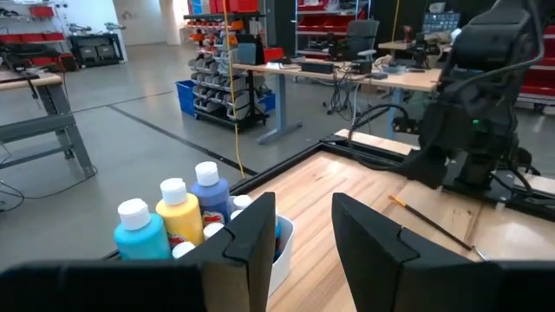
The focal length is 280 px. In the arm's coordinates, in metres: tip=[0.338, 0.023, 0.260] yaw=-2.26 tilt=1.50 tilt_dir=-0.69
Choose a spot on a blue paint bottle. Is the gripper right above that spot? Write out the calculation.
Blue paint bottle: at (211, 187)
Going straight down, the gripper lands: below the image
Gap right in the image ~ -0.095 m
Gap up in the image ~ 0.224 m
Image right, in the arm's axes = (cos(yaw), sin(yaw)) = (cos(-2.26), sin(-2.26)) = (-0.636, -0.772)
Image up, in the arm's axes = (-sin(yaw), cos(yaw)) = (0.772, -0.636)
Move = gap right * image right + gap up * image up = -0.095 * (-0.636, -0.772) + 0.224 * (0.772, -0.636) = (0.233, -0.069) m
Goal = tip + move = (0.338, 0.023) + (0.233, -0.069) = (0.571, -0.046) m
Distance to move = sqrt(0.233**2 + (-0.069)**2) = 0.243 m
Lined up (within 0.02 m)? 0.243 >= 0.02, so no
